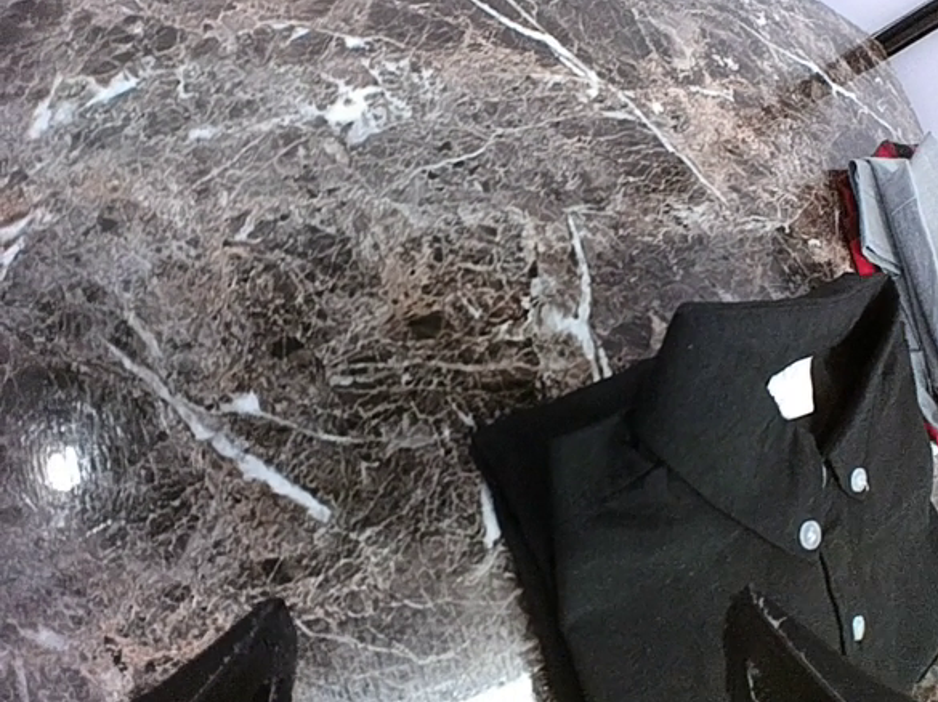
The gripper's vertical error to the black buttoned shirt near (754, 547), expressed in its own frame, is 2.3 in down.
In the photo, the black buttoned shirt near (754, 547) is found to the right of the gripper.
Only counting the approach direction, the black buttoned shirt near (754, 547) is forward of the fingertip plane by 2.9 in.
